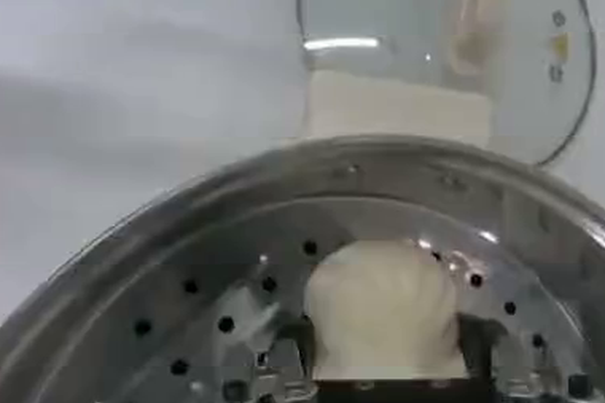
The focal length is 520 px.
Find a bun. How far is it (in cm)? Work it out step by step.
Position in the image: (381, 311)
Edge pixels: (306, 311), (457, 308)
Span in pixels = √((457 - 306)² + (311 - 308)²) = 151 px
Actual span ≈ 5.6 cm
Distance from the camera = focal length · actual span / span in pixels = 520 · 5.6 / 151 = 19.3 cm
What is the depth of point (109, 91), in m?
0.37
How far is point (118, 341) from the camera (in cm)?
20.5
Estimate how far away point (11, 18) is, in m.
0.37
